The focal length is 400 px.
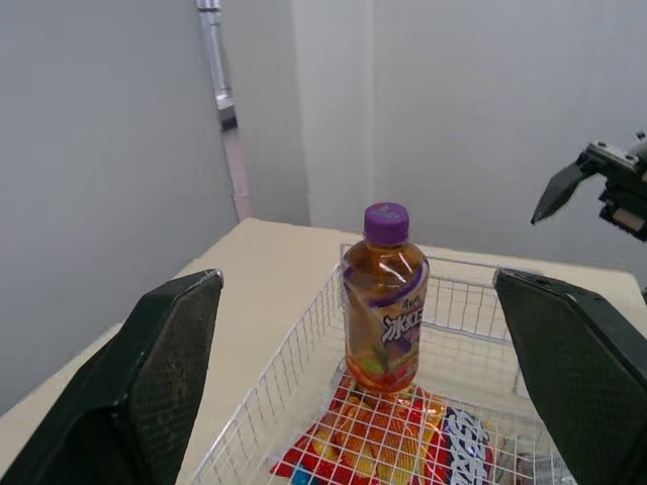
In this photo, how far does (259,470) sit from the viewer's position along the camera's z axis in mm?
375

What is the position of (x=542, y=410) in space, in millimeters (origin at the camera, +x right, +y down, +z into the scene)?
(45, 35, 82)

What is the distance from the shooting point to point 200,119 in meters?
0.847

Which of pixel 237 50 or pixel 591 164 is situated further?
pixel 237 50

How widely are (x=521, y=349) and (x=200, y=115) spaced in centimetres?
86.8

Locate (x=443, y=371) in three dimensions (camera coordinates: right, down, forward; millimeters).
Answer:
(143, 153, 479)

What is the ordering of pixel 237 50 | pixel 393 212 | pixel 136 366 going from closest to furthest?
1. pixel 136 366
2. pixel 393 212
3. pixel 237 50

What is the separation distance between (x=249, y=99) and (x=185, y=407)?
0.944 meters

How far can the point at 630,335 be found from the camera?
0.213 feet

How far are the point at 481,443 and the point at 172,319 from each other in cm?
30.6

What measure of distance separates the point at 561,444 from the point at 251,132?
97.4 cm

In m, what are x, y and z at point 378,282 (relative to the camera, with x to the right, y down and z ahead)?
(0.033, 0.024, 0.247)

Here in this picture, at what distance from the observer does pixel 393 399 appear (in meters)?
0.316

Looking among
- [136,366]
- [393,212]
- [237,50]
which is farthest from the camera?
[237,50]

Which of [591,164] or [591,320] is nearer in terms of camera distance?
[591,320]

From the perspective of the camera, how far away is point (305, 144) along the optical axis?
36.70 inches

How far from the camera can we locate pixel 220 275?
0.102 meters

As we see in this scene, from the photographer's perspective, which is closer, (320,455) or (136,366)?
(136,366)

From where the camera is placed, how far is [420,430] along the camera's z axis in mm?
303

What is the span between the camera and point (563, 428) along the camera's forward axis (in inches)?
2.96

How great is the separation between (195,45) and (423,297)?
77.5 cm

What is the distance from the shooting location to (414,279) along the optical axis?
24.7 centimetres

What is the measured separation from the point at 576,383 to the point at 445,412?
0.889 ft
